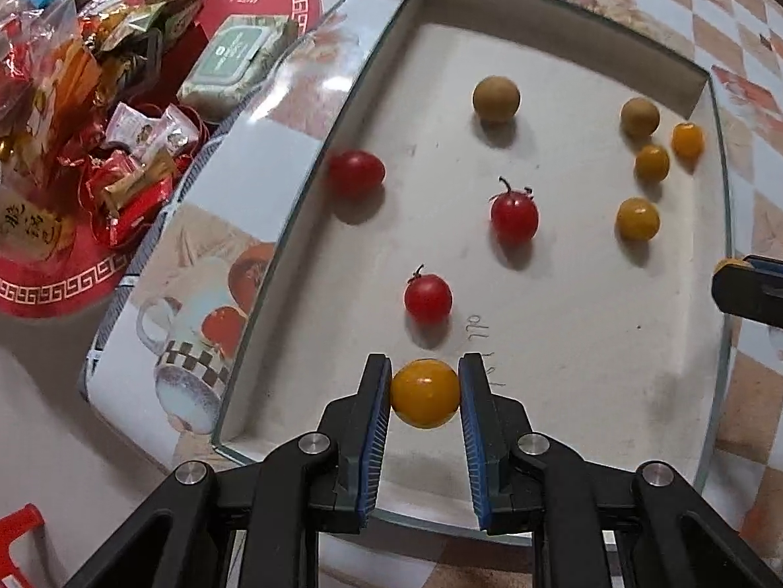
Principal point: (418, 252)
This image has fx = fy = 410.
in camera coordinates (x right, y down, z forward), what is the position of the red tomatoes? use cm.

(0.1, 1.5, 16.6)

